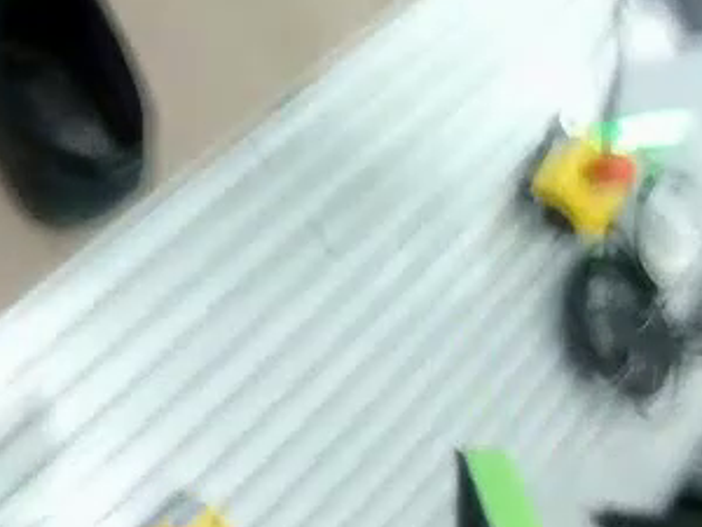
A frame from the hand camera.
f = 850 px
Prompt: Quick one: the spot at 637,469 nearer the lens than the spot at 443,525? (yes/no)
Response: No.

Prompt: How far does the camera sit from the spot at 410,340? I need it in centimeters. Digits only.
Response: 73.0

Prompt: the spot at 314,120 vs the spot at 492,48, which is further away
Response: spot at 492,48

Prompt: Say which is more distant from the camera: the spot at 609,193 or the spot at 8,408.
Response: spot at 609,193

